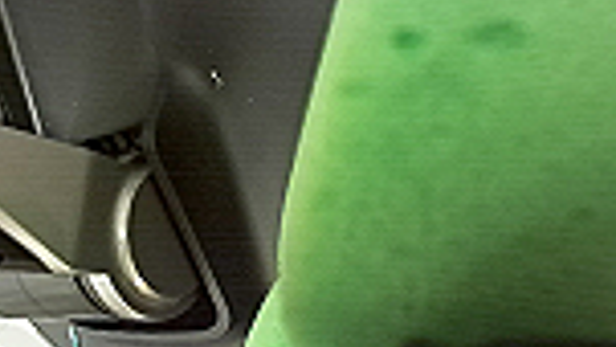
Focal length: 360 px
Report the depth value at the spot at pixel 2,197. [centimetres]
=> Looking through the camera, the spot at pixel 2,197 is about 18.3 centimetres away.
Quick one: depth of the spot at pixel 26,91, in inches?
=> The spot at pixel 26,91 is at a depth of 13.6 inches.
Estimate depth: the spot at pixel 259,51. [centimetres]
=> Seen from the camera, the spot at pixel 259,51 lies at a depth of 23.9 centimetres.
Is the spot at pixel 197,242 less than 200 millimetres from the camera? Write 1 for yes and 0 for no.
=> 0
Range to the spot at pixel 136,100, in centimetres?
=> The spot at pixel 136,100 appears at a camera distance of 31.2 centimetres.
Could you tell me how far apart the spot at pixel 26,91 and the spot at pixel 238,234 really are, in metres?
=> distance from the spot at pixel 26,91 to the spot at pixel 238,234 is roughly 0.264 metres
